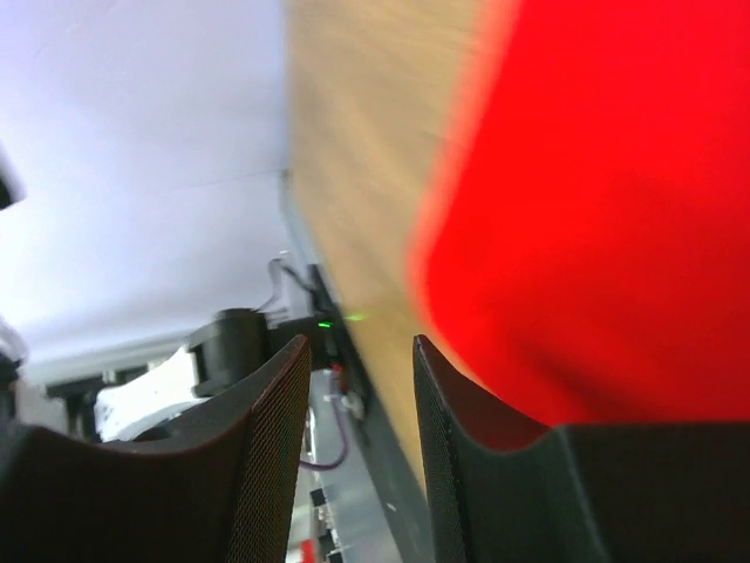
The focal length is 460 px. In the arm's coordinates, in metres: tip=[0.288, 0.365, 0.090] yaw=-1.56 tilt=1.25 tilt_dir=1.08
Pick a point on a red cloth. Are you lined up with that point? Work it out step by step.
Red cloth: pixel (584, 269)
Going straight down, the gripper lands at: (553, 305)
Error right in the picture ~ 0.013 m
Error up in the picture ~ 0.019 m
Picture right, in the arm's axes = (cos(yaw), sin(yaw)) = (cos(-1.56), sin(-1.56)) = (0.011, -1.000)
Picture up, in the arm's axes = (-sin(yaw), cos(yaw)) = (1.000, 0.011)
Move = error right * picture right + error up * picture up = 0.013 * (0.011, -1.000) + 0.019 * (1.000, 0.011) = (0.019, -0.013) m
Target = tip + move = (0.288, 0.365) + (0.019, -0.013) = (0.307, 0.352) m
Length of the move = sqrt(0.019**2 + (-0.013)**2) = 0.023 m
Lined up (within 0.02 m)? 0.023 >= 0.02, so no
